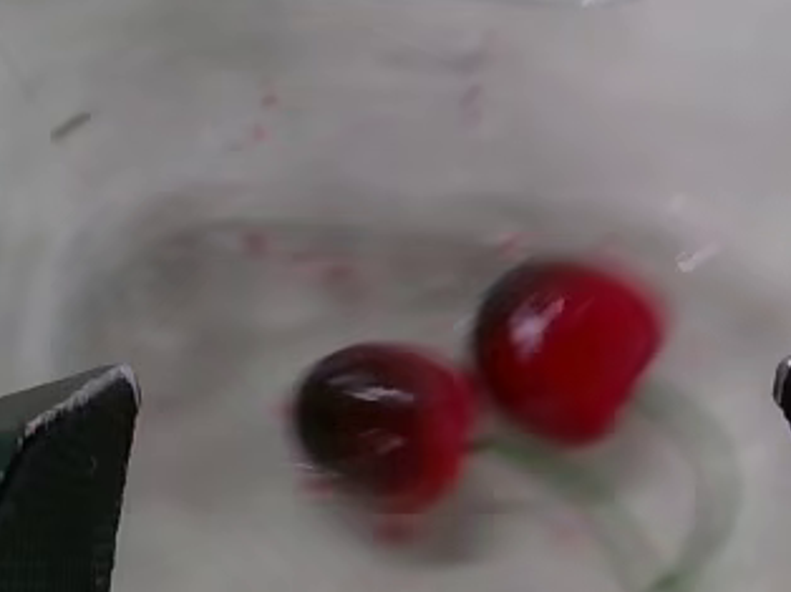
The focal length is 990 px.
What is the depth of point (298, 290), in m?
0.18
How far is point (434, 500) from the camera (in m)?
0.17
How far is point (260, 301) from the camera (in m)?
0.18
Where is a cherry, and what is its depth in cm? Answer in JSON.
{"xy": [565, 331], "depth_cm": 17.0}
